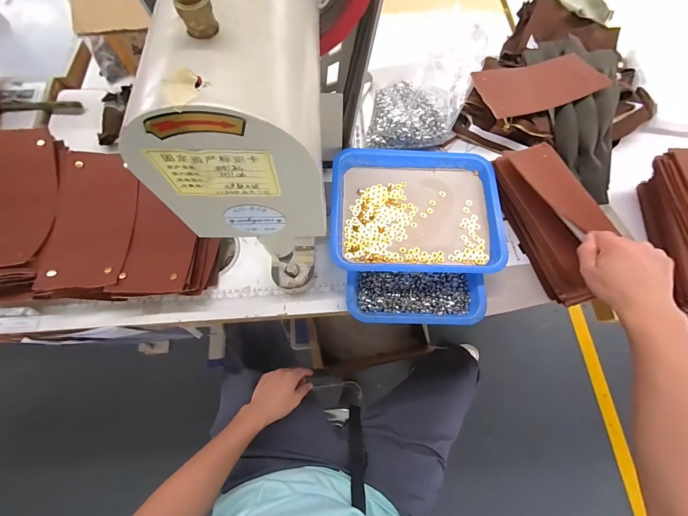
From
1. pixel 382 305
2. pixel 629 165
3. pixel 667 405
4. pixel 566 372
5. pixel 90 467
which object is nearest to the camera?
pixel 667 405

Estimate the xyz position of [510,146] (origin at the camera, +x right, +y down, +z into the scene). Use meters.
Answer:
(0.330, -0.221, 0.587)

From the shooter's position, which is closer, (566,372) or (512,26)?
(512,26)

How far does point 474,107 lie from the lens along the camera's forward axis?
23.70 inches

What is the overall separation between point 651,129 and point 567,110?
0.723 feet

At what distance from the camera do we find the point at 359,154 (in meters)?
0.519

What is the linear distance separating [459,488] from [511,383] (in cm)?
42.2

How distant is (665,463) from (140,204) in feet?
2.473

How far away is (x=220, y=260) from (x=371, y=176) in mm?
305

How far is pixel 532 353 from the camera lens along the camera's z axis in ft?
3.753

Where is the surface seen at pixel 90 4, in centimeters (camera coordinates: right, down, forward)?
(-40.9, -40.9, 47.7)

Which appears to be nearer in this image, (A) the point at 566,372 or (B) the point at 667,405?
(B) the point at 667,405

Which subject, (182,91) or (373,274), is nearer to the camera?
(182,91)

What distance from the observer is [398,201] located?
1.701 ft

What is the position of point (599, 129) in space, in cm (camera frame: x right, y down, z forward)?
(46.8, -23.6, 54.3)

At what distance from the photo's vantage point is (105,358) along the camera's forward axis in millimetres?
1358

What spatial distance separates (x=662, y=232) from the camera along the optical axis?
478 mm

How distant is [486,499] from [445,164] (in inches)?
45.10

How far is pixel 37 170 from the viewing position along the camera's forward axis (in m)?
0.480

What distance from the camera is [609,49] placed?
63.8 cm

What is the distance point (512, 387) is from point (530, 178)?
94.4cm

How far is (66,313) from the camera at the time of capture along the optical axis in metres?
0.476

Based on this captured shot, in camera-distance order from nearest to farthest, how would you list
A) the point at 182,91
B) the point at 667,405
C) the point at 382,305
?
the point at 182,91 → the point at 667,405 → the point at 382,305
